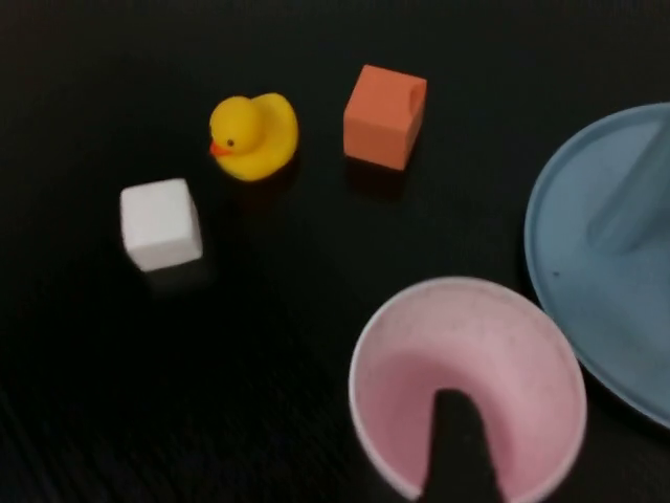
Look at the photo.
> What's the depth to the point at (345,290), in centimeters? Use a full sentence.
The estimated depth of the point at (345,290) from the camera is 34cm.
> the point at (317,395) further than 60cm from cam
no
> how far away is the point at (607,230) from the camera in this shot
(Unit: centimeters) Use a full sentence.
From where the picture was taken, the point at (607,230) is about 34cm away.
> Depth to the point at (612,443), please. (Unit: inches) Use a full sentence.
In this image, the depth of the point at (612,443) is roughly 12in.
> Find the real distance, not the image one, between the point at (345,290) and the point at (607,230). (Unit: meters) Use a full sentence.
The direct distance between the point at (345,290) and the point at (607,230) works out to 0.14m.
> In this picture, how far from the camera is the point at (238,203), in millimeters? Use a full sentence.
The z-distance from the camera to the point at (238,203) is 367mm.
